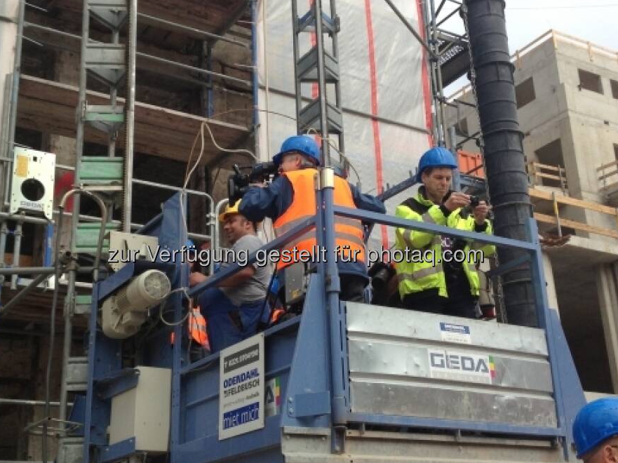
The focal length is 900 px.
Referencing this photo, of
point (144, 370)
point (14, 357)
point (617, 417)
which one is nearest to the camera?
point (617, 417)

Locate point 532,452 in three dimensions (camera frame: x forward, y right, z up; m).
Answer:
(5.89, 1.45, -1.42)

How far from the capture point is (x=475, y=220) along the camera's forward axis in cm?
657

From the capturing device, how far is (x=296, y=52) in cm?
1144

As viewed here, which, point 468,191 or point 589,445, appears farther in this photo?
point 468,191

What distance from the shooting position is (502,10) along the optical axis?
15295 millimetres

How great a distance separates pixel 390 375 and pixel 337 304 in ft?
1.74

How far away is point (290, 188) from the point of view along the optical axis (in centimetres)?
625

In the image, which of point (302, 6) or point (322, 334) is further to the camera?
point (302, 6)

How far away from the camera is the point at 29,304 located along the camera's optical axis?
1000 centimetres

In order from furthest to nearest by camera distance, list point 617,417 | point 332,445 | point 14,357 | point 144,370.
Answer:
point 14,357 → point 144,370 → point 332,445 → point 617,417

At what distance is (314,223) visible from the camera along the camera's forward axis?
5.49 metres

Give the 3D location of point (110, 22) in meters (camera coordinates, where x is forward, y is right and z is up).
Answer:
(9.09, -2.02, 2.13)

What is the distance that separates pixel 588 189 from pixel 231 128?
22.1 meters

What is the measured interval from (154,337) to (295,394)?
2.24 meters

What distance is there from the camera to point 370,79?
1407 cm

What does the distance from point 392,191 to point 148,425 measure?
3.40m

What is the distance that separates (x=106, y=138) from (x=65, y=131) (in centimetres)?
60

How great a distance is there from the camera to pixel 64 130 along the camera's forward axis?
39.3ft

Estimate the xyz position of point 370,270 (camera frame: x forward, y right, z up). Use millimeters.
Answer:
(6883, 464, -295)

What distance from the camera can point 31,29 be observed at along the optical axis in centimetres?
1240

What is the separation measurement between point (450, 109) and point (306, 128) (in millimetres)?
26068

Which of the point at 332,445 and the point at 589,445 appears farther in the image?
the point at 332,445
